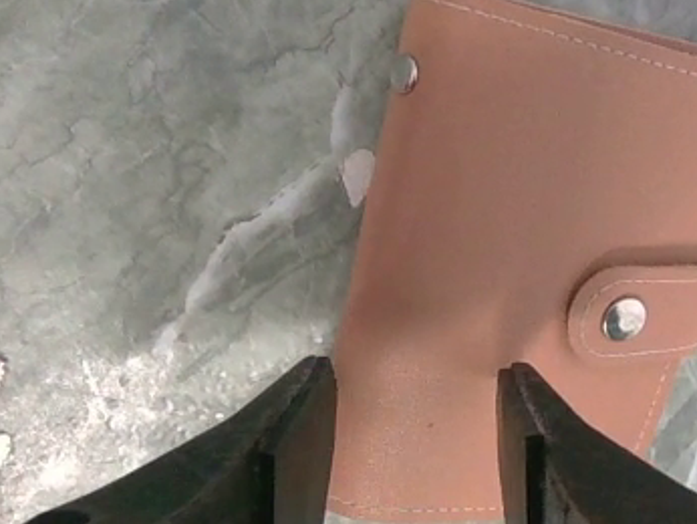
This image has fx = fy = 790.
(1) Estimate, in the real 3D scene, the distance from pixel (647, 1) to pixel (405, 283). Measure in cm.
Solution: Approximately 7.6 centimetres.
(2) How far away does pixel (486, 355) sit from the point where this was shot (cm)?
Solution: 15.8 centimetres from the camera.
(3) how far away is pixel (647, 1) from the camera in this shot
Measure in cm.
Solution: Estimated at 15.5 centimetres.
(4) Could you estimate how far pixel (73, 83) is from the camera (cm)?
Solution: 13.7 centimetres or so.
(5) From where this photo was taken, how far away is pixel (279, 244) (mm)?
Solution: 157 millimetres from the camera.
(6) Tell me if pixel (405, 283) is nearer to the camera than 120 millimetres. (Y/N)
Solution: N.
